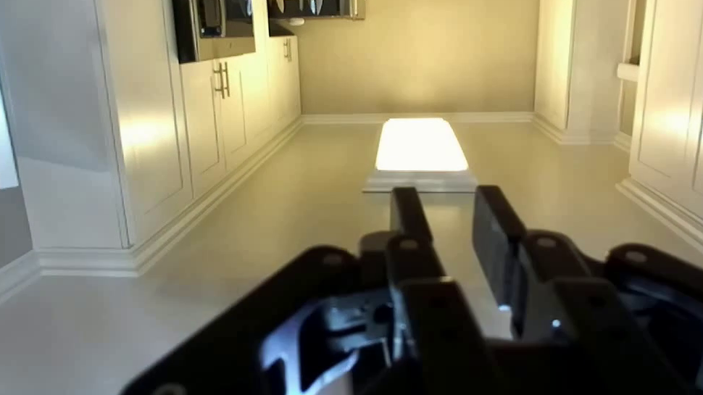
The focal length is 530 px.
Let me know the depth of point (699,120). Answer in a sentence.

The image puts point (699,120) at a depth of 2.04 metres.

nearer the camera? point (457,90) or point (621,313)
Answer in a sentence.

Of point (457,90) and point (621,313), the lower depth value goes to point (621,313).

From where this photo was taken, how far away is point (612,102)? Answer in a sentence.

From the lens, point (612,102) is about 3.92 metres away.

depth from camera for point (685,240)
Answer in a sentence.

Point (685,240) lies at roughly 2.14 metres from the camera.

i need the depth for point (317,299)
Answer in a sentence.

Measured from the camera, point (317,299) is 0.11 metres away.

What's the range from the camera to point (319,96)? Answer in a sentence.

Looking through the camera, point (319,96) is about 4.77 metres away.

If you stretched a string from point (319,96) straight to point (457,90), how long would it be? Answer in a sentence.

Going straight from point (319,96) to point (457,90) covers 1.23 metres.

